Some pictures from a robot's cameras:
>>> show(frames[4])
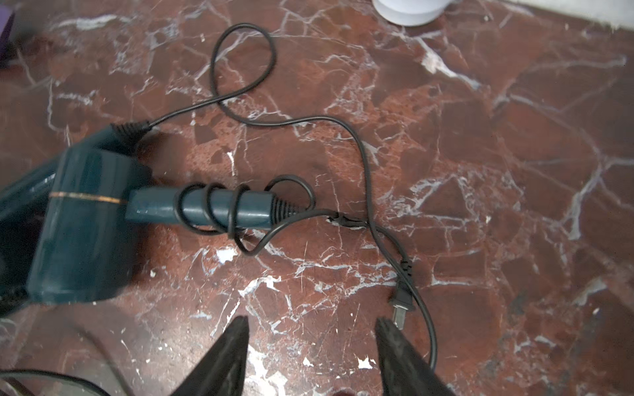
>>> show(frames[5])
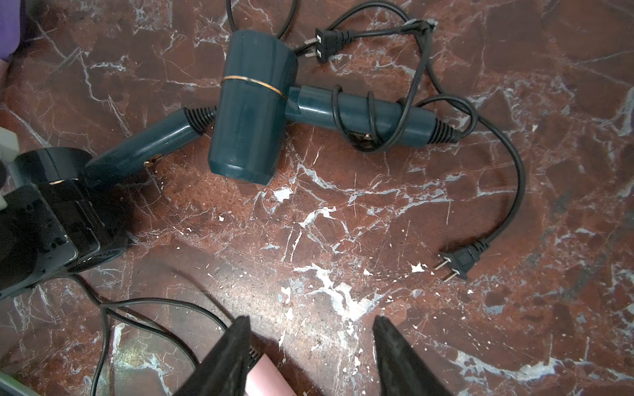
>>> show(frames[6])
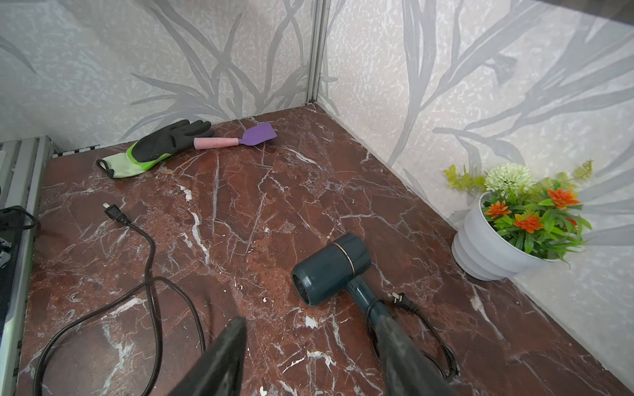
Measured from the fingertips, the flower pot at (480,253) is 402mm away.
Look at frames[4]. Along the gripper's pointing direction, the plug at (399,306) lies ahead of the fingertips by 70mm.
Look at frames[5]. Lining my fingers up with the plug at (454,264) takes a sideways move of 134mm right.
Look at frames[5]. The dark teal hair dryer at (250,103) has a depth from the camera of 191mm.
